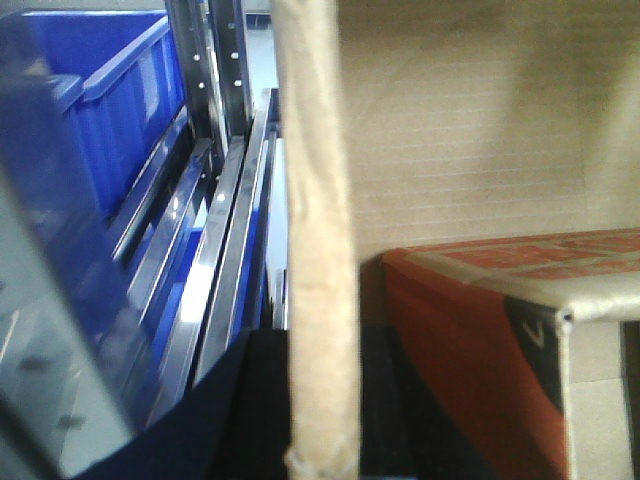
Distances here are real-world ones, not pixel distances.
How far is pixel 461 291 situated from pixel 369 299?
0.095 meters

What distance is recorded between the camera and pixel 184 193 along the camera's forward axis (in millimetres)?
740

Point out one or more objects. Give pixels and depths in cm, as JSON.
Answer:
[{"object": "upright cardboard wall", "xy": [318, 230], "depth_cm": 7.4}, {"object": "orange-printed carton", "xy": [480, 341], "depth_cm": 16.0}]

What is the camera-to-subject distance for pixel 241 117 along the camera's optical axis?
842mm

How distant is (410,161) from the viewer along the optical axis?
0.854 feet

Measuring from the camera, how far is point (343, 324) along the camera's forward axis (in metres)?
0.073

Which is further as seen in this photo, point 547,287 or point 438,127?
point 438,127

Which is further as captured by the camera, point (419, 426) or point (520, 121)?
point (520, 121)

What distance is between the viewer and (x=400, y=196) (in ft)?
0.858

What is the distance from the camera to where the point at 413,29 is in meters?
0.255

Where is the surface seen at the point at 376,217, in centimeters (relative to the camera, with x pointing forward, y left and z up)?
(26.2, -3.6, 0.0)

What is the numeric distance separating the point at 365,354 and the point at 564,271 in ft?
0.280

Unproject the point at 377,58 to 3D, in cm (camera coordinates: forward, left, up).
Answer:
(25.7, -3.6, 8.3)

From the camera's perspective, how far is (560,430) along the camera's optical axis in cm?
12.4

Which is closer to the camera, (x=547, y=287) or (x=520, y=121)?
(x=547, y=287)

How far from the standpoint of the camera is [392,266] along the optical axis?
0.781ft

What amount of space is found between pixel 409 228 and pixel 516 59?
0.104 metres

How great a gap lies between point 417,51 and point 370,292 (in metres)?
0.128
